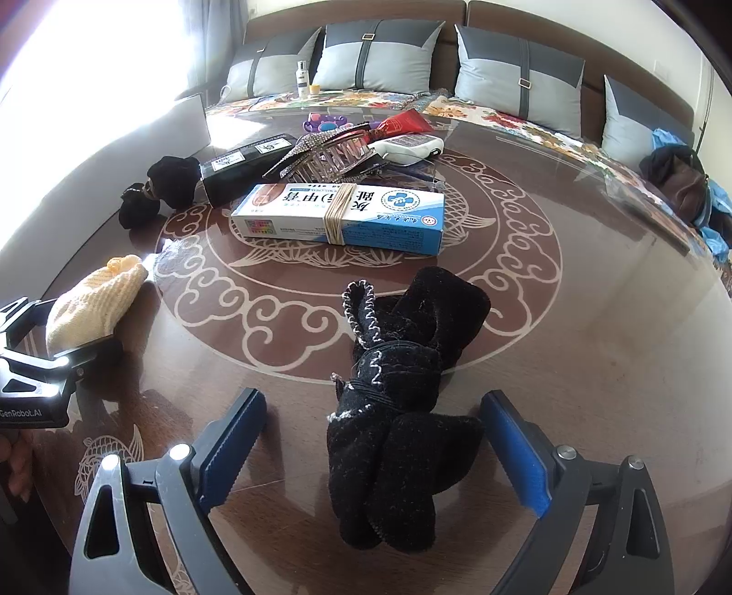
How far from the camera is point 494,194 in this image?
0.231 metres

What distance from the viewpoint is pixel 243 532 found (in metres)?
0.081

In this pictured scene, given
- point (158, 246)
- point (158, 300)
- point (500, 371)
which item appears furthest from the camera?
point (158, 246)

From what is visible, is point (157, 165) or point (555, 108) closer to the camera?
point (157, 165)

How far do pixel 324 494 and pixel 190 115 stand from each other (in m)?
0.511

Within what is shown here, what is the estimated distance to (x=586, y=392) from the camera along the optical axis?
0.116 meters

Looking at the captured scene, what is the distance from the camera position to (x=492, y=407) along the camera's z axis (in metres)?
0.101

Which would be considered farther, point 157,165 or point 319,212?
point 157,165

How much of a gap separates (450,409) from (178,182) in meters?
0.291

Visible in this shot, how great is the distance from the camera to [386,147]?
0.786 feet

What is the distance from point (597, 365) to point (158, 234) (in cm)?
36.1

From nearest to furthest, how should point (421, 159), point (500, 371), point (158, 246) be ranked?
point (500, 371) → point (158, 246) → point (421, 159)

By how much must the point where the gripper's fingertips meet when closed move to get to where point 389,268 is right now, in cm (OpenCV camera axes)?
(1.0, -6.4, 3.9)

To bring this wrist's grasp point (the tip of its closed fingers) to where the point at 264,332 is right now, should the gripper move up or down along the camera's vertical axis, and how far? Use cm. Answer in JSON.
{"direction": "up", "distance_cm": 2.6}

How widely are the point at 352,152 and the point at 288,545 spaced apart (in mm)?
248

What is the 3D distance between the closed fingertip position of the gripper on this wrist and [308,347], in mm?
38

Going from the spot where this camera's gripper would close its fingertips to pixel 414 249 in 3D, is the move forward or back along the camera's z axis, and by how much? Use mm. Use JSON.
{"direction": "forward", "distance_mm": 39}

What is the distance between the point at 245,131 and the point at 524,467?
560 millimetres

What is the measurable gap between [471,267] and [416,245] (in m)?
0.039

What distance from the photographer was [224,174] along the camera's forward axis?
20.3cm

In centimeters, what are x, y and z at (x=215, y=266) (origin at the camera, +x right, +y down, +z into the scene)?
(-10.8, -3.3, 17.3)

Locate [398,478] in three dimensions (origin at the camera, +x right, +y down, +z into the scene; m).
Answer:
(0.007, 0.042, 0.063)

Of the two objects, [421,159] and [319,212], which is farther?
[421,159]

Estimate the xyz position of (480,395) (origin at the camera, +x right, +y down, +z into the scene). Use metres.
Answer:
(0.051, 0.038, 0.120)

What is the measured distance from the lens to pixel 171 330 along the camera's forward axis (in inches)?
5.54

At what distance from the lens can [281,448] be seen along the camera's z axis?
0.347 ft

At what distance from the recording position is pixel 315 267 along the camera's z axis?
169mm
